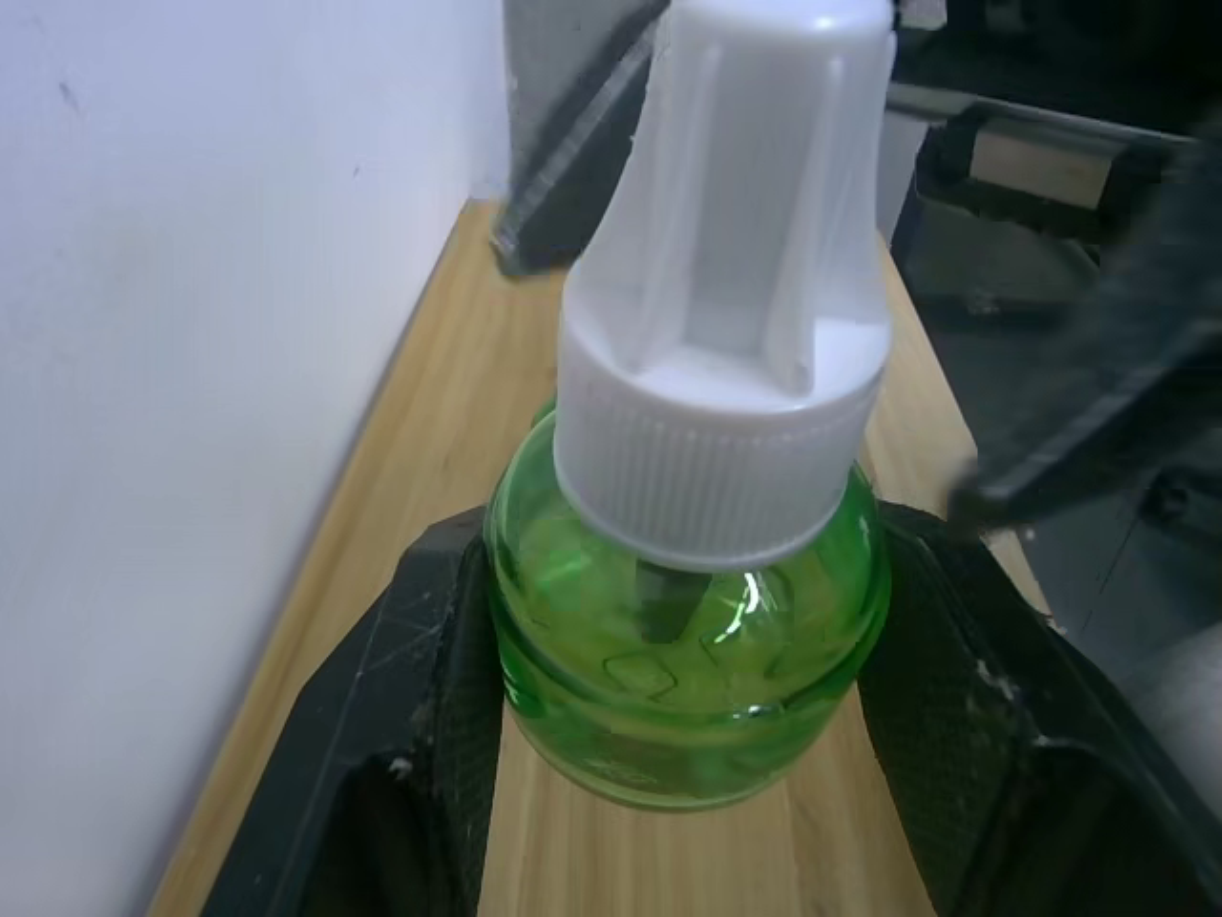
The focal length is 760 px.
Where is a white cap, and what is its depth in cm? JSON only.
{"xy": [728, 325], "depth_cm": 5.6}
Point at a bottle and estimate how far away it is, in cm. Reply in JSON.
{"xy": [690, 591], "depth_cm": 6.4}
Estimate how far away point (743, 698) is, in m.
0.068
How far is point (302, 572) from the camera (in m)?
0.289
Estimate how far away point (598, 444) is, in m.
0.060
